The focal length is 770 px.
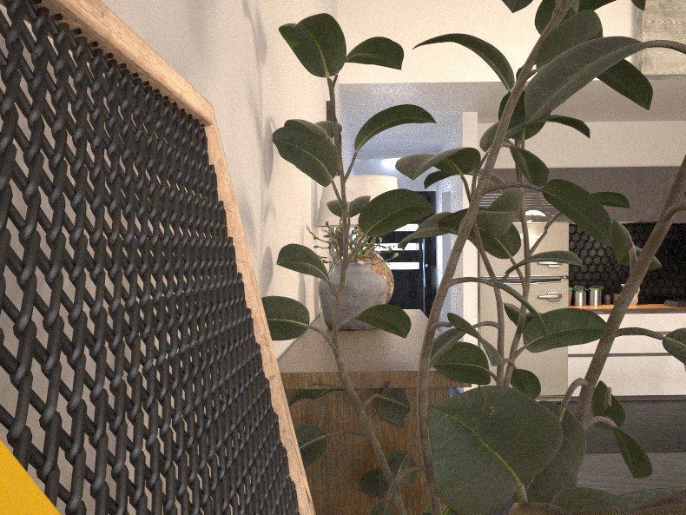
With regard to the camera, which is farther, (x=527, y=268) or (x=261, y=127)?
(x=261, y=127)

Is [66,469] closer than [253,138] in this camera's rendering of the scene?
Yes

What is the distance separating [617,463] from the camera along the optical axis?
5003mm

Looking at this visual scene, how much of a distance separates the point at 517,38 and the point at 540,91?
5442 mm

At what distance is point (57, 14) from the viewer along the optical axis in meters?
0.47

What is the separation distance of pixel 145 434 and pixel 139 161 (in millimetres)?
222

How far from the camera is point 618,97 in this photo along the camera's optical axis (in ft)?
21.5

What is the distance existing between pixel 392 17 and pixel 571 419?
548cm

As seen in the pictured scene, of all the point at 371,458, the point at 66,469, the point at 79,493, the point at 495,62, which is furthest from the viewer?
the point at 371,458

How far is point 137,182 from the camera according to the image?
565 millimetres

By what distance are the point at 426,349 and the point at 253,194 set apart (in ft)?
2.03

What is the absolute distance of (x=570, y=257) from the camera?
1372 mm

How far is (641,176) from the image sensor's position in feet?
24.2

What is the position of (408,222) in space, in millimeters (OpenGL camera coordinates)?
(153, 80, -1804)

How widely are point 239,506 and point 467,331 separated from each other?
0.57 metres

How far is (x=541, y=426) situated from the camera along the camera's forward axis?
57cm

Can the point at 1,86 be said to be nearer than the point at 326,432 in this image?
Yes

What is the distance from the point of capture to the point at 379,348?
2.10m

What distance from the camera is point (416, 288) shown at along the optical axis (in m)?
10.7

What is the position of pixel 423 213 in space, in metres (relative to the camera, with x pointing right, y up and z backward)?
(0.18, 0.10, -1.76)

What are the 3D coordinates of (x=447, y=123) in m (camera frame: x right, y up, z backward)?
(1.05, 1.33, -7.81)

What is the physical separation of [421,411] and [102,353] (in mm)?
862

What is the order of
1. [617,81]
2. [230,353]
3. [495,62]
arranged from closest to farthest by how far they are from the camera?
[230,353] → [617,81] → [495,62]
